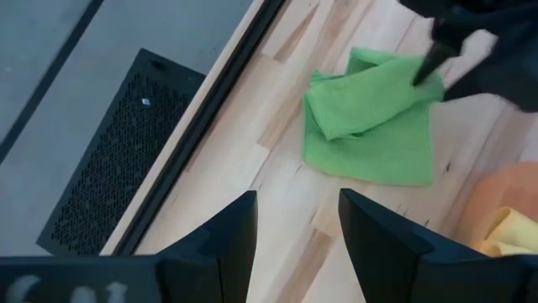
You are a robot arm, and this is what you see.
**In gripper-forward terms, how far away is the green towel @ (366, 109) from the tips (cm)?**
23.7 centimetres

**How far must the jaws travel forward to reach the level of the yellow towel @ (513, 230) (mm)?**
130 millimetres

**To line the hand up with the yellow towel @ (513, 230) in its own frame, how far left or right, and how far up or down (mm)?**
229 millimetres to the right / 107 millimetres down

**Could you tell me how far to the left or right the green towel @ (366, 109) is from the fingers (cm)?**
10.6 centimetres to the right

